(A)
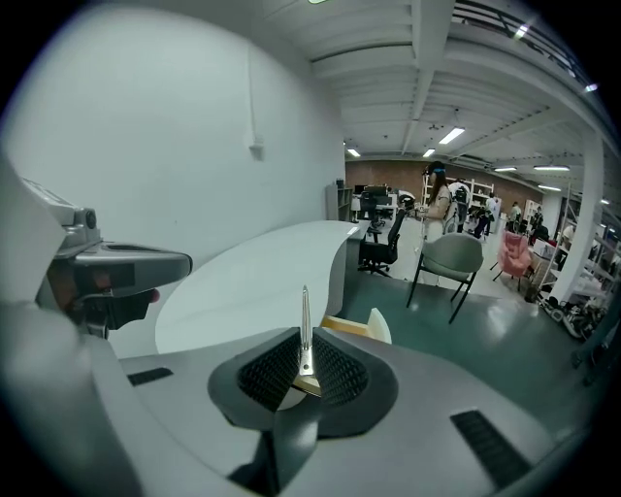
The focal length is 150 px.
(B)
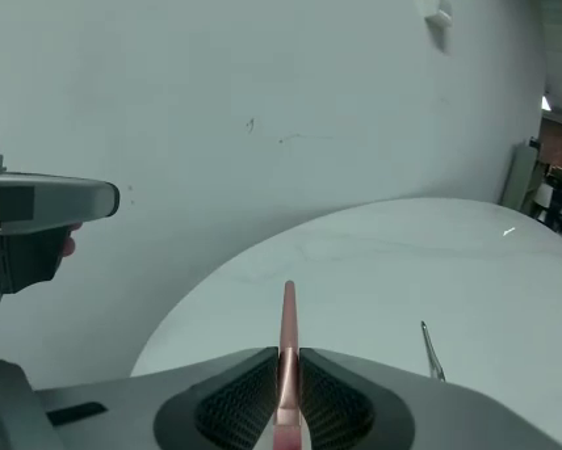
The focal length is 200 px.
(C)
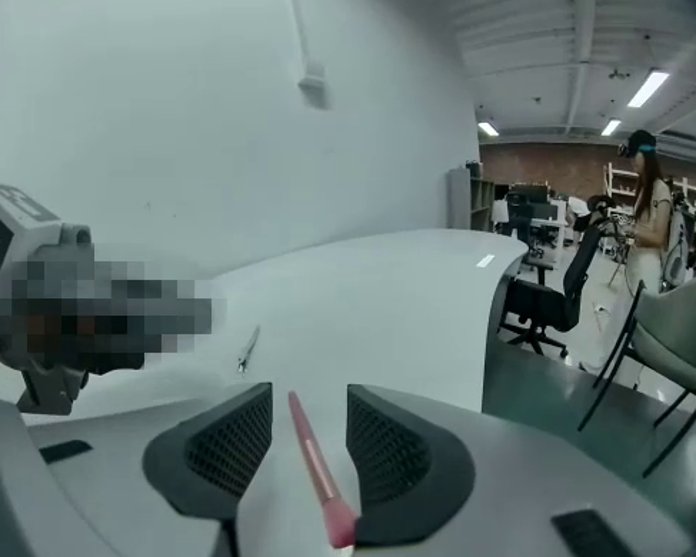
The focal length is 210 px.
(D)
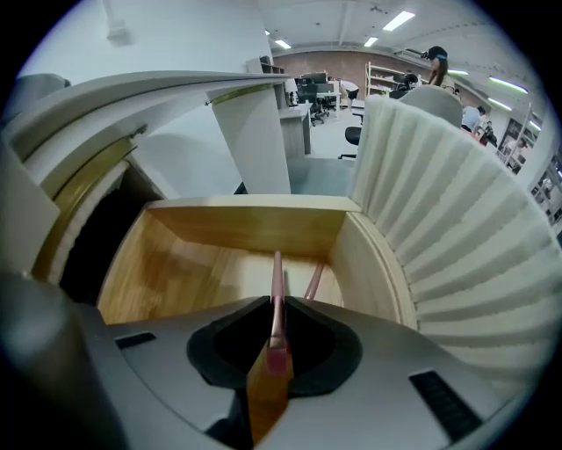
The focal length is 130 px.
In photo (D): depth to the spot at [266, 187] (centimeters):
71.8
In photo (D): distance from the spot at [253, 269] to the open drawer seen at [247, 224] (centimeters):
7.2
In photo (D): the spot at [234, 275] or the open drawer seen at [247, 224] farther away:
spot at [234, 275]
